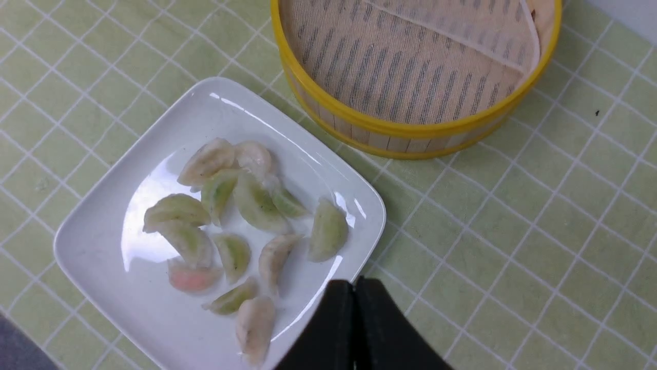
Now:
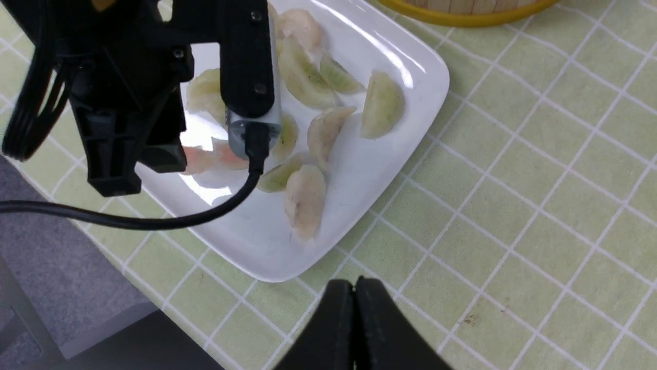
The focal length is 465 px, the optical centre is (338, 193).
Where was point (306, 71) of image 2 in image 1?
[258, 201]
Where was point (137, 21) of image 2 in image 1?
moved
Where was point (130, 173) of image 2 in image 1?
moved
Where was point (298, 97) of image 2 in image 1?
[252, 223]
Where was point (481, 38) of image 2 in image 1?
[415, 171]
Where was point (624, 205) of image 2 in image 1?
[533, 329]
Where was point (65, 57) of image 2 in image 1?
moved
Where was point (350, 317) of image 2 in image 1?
on the gripper
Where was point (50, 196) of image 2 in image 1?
[8, 313]
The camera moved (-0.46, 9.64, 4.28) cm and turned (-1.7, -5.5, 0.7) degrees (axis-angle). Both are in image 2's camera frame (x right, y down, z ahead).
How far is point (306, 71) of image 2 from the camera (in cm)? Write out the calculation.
Same point in image 1: (258, 201)
Lens distortion: small
With the camera's turn undone = (258, 201) rotated by (1.7, 5.5, -0.7) degrees = (303, 188)
Parallax in y = 188 - 71 = 117 px
Pixels from centre = 188 - 193 = -5 px
Depth = (focal length * move down - pixels from centre * move ahead) / parallax = (465 * 9.64 - (-5) * 4.28) / 117 = (4482.6 - (-21.4)) / 117 = 4504 / 117 = 38.5 cm
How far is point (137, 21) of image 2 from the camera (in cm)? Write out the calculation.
Same point in image 1: it moved, so can't triangulate
Depth by eye ~ 21.9 cm
